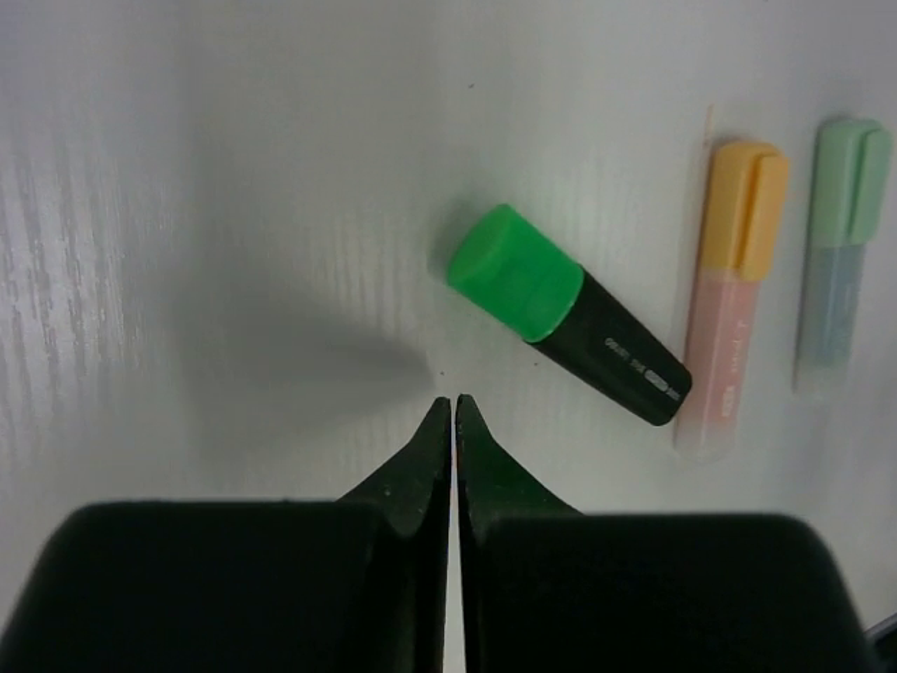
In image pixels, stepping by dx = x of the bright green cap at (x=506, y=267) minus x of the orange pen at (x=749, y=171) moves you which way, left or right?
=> left
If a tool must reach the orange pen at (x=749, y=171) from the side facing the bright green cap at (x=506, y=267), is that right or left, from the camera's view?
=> left
